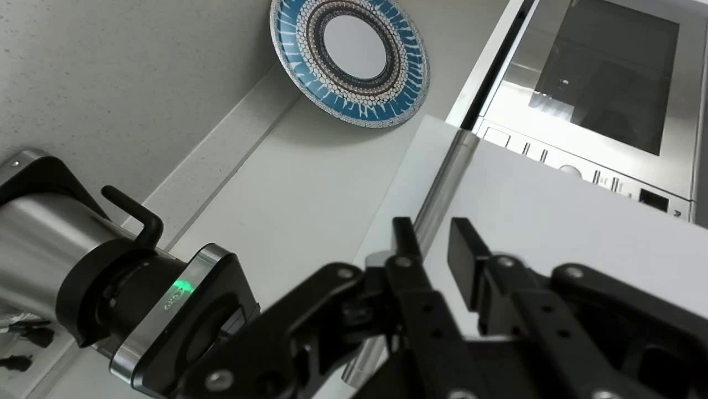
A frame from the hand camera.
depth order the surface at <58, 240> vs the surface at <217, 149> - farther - the surface at <217, 149>
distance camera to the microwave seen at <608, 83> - 0.56 m
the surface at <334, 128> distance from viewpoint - 0.95 m
